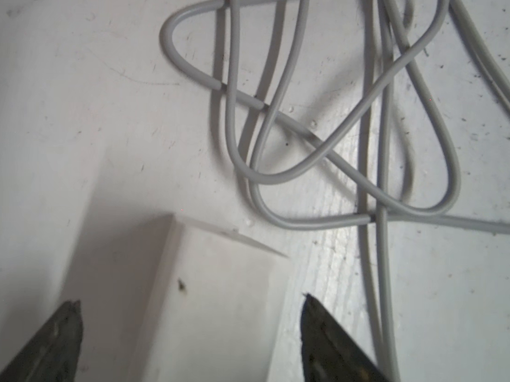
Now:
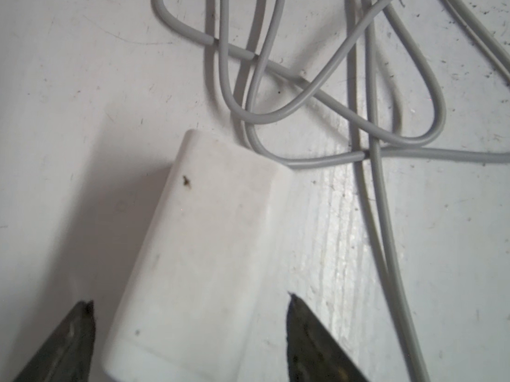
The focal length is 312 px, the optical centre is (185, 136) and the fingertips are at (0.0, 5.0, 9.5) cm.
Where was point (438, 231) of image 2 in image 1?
[438, 301]
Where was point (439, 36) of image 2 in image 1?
[462, 91]
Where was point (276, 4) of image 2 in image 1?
[292, 50]
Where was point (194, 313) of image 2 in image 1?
out of view
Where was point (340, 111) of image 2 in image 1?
[349, 173]
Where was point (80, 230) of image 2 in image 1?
[75, 279]
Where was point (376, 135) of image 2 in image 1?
[384, 203]
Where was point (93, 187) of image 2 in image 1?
[89, 235]
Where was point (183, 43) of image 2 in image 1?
[189, 85]
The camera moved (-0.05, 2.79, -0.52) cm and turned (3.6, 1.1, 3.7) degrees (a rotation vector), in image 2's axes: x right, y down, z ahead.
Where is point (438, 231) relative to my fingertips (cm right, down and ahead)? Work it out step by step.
Match in image 1: (438, 301)
Lens distortion: small
Corrected for the turn = (438, 301) rotated by (-3.6, -1.1, -3.7) degrees = (447, 307)
Parallax in y = 307 − 231 = 76 px
Pixels from centre = 307 − 136 = 171 px
Depth = (focal length × move down − pixels from centre × move ahead) ÷ parallax = (312 × 2.79 − 171 × (-0.52)) ÷ 76 = (870.48 − (-88.92)) ÷ 76 = 959.4 ÷ 76 = 12.6 cm
Right of the camera ≈ 10.2 cm
Down from the camera ≈ 3.6 cm
From the fingertips = (right, down, depth) − fingertips = (10.2, 3.6, 12.6) − (0.0, 5.0, 9.5) = (10.2, -1.4, 3.1) cm
Between the fingers? no
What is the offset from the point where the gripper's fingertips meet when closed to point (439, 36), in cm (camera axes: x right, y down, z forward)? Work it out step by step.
Match in image 1: (462, 91)
Lens distortion: small
Corrected for the turn = (462, 91) rotated by (-3.6, -1.1, -3.7) degrees = (446, 94)
Parallax in y = 94 − 36 = 58 px
Pixels from centre = 94 − 136 = -42 px
Depth = (focal length × move down − pixels from centre × move ahead) ÷ parallax = (312 × 2.79 − (-42) × (-0.52)) ÷ 58 = (870.48 − 21.84) ÷ 58 = 848.64 ÷ 58 = 14.6 cm
Right of the camera ≈ 11.9 cm
Down from the camera ≈ -4.4 cm
From the fingertips = (right, down, depth) − fingertips = (11.9, -4.4, 14.6) − (0.0, 5.0, 9.5) = (11.9, -9.4, 5.1) cm
Between the fingers? no
